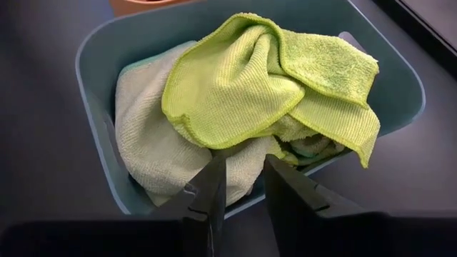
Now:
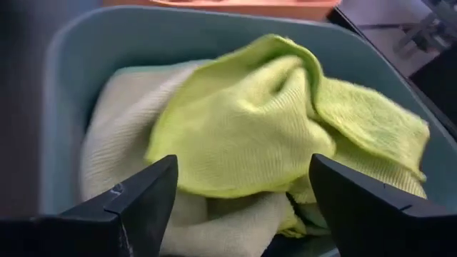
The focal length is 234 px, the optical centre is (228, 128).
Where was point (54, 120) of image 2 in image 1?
[91, 117]
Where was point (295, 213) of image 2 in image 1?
[283, 150]
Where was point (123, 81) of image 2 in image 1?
[130, 76]
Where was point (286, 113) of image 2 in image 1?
[252, 79]
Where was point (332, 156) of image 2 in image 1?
[301, 104]
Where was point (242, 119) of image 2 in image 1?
[220, 90]
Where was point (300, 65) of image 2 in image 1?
[265, 32]
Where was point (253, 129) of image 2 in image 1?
[229, 96]
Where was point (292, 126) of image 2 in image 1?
[258, 88]
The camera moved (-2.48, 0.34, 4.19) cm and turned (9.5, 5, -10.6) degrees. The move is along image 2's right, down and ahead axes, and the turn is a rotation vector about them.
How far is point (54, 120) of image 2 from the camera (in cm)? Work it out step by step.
Same point in image 1: (91, 117)
Lens distortion: small
Corrected for the turn = (91, 117) rotated by (-9.5, -5, 10.6) degrees = (64, 128)
Disparity in x = 64 - 54 = 10 px
Pixels from centre = 64 - 228 = -164 px
Depth = (focal length * move right - pixels from centre * move ahead) / disparity = (234 * (-2.48) - (-164) * 4.19) / 10 = (-580.32 - (-687.16)) / 10 = 106.84 / 10 = 10.7 cm
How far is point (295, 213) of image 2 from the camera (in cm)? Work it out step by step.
Same point in image 1: (283, 150)
Lens distortion: small
Corrected for the turn = (283, 150) rotated by (-9.5, -5, 10.6) degrees = (255, 197)
Disparity in x = 255 - 295 = -40 px
Pixels from centre = 255 - 228 = 27 px
Depth = (focal length * move right - pixels from centre * move ahead) / disparity = (234 * (-2.48) - 27 * 4.19) / (-40) = (-580.32 - 113.13) / (-40) = -693.45 / (-40) = 17.3 cm
